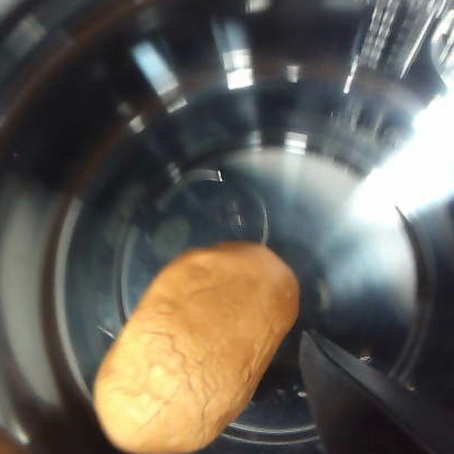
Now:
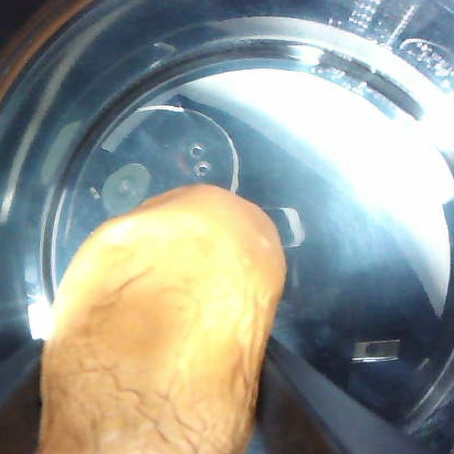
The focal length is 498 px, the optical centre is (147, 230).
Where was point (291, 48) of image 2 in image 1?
[295, 133]
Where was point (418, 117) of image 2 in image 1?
[383, 182]
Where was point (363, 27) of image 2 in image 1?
[341, 123]
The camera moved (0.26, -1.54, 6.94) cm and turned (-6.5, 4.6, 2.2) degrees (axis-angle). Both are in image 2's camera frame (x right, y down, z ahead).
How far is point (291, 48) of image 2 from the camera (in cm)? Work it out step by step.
Same point in image 1: (295, 133)
Lens distortion: small
Without the rotation = (295, 133) rotated by (6.5, -4.6, -2.2) degrees = (251, 70)
Disparity in x = 251 - 291 = -40 px
Pixels from centre = 251 - 147 = 104 px
Depth = (focal length * move right - pixels from centre * move ahead) / disparity = (498 * 0.26 - 104 * 6.94) / (-40) = (129.48 - 721.76) / (-40) = -592.28 / (-40) = 14.8 cm
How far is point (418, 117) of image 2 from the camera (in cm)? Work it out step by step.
Same point in image 1: (383, 182)
Lens distortion: small
Without the rotation = (383, 182) rotated by (6.5, -4.6, -2.2) degrees = (336, 119)
Disparity in x = 336 - 418 = -82 px
Pixels from centre = 336 - 147 = 189 px
Depth = (focal length * move right - pixels from centre * move ahead) / disparity = (498 * 0.26 - 189 * 6.94) / (-82) = (129.48 - 1311.66) / (-82) = -1182.18 / (-82) = 14.4 cm
